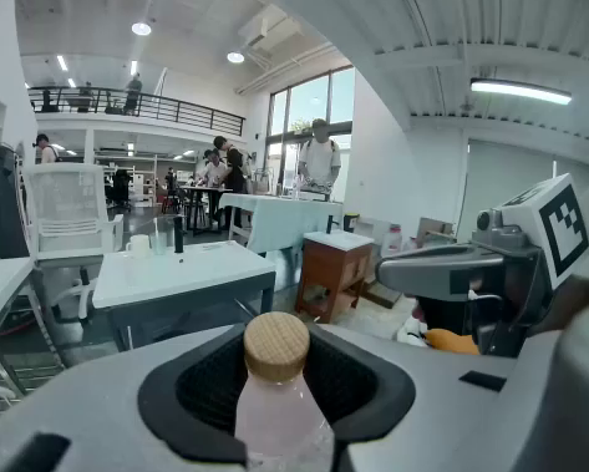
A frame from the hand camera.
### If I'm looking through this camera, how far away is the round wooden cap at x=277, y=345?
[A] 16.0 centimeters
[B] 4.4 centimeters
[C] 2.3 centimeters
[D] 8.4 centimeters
D

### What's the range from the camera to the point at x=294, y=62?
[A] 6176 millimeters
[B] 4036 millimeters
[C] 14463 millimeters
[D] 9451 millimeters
B

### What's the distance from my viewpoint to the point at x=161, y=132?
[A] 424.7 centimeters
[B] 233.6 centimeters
A

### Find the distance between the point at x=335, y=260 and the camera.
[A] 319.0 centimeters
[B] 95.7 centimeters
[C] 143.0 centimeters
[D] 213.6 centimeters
C

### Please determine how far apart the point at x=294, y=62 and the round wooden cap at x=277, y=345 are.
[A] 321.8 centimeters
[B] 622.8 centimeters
B

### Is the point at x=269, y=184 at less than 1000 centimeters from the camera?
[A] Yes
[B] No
A

